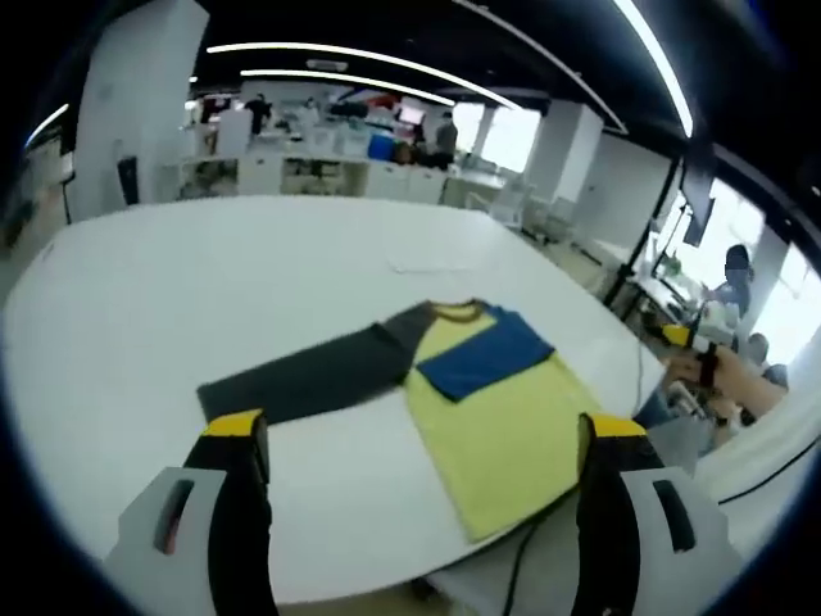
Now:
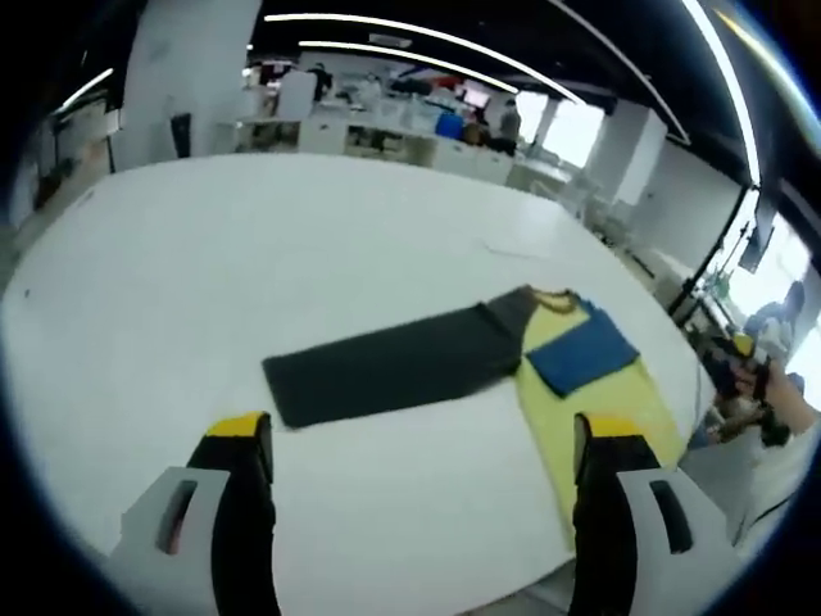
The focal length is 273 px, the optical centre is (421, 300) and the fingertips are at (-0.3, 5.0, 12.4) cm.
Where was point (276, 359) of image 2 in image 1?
[208, 386]
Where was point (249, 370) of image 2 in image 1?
[188, 397]
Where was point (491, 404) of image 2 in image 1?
[383, 412]
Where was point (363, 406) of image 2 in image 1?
[274, 419]
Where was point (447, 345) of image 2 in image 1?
[341, 364]
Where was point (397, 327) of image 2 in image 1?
[300, 352]
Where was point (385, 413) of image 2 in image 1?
[289, 423]
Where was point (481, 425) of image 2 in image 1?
[371, 430]
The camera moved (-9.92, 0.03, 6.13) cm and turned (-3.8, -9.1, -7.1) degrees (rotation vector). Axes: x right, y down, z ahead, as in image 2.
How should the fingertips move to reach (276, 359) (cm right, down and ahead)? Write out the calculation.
Match in image 1: (208, 386)
Lens distortion: too large to triangulate
Depth by eye ≈ 26.5 cm
Right of the camera ≈ -16.0 cm
Down from the camera ≈ 6.5 cm
Offset = (right, down, depth) − fingertips = (-16.0, 6.5, 26.5) − (-0.3, 5.0, 12.4) = (-15.7, 1.5, 14.1) cm
Would closing now pinch that exact spot? no
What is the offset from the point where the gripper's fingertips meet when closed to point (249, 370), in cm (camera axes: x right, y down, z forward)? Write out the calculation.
Match in image 1: (188, 397)
Lens distortion: too large to triangulate
Depth by eye ≈ 24.5 cm
Right of the camera ≈ -18.6 cm
Down from the camera ≈ 7.5 cm
Offset = (right, down, depth) − fingertips = (-18.6, 7.5, 24.5) − (-0.3, 5.0, 12.4) = (-18.3, 2.5, 12.1) cm
Would closing now pinch that exact spot? no
